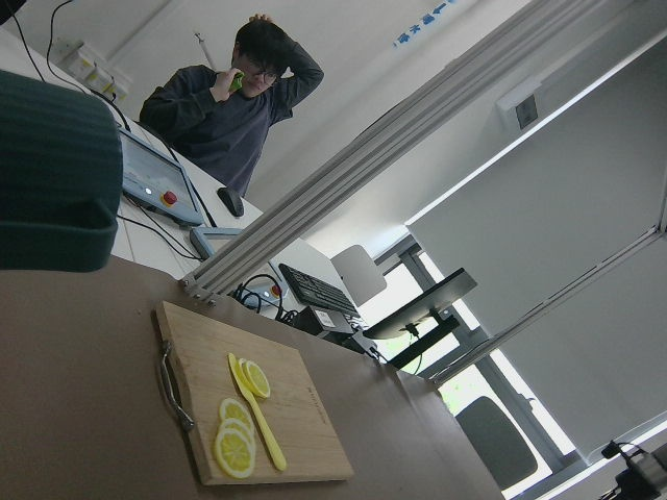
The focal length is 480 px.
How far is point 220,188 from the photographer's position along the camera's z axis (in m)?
1.528

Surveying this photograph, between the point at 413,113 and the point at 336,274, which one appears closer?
the point at 413,113

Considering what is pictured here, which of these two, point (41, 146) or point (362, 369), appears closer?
point (41, 146)

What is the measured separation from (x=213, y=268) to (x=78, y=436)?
1.072 feet

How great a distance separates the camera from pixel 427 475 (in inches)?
42.85

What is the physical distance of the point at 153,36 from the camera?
2368 mm

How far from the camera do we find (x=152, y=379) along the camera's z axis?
1.818 ft

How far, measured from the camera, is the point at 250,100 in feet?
5.923

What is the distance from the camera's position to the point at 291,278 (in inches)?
58.24

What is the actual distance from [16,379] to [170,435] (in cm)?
16.9

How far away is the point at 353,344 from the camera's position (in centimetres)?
148.0

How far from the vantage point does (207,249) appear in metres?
1.097

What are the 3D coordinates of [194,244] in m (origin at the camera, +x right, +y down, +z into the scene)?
(-0.319, -0.020, 1.108)

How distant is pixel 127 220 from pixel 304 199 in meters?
0.449

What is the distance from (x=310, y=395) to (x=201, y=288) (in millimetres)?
265

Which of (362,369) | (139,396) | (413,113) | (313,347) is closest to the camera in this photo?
(139,396)

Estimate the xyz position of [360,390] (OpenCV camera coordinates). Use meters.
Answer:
(0.058, 0.308, 1.089)

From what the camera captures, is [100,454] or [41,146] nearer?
[41,146]

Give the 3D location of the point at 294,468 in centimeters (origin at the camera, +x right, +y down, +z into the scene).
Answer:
(-5.3, 28.6, 64.4)

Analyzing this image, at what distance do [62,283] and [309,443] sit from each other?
0.406 m

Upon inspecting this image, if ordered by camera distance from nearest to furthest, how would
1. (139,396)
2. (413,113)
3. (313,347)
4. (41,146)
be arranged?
(41,146), (139,396), (413,113), (313,347)

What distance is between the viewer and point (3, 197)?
173mm

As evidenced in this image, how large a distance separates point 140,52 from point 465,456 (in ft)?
7.566
